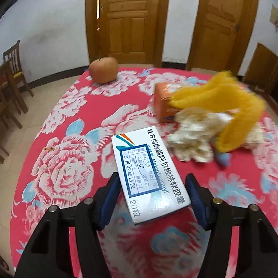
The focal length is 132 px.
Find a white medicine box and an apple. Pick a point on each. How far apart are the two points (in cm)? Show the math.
White medicine box: at (149, 171), depth ≈ 11.0 cm
Apple: at (103, 69), depth ≈ 23.7 cm
Difference in the image plane ≈ 20.8 cm
Depth difference = 23.7 − 11.0 = 12.7 cm
Straight-line distance = √(difference in the image plane² + depth difference²) = √(20.8² + 12.7²) = 24.4 cm
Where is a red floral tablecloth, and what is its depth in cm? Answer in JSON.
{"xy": [71, 128], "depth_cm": 18.3}
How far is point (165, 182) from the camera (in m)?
0.105
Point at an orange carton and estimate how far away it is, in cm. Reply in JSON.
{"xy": [162, 102], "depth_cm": 17.1}
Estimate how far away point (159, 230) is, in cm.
11.2
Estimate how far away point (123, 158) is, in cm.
11.7
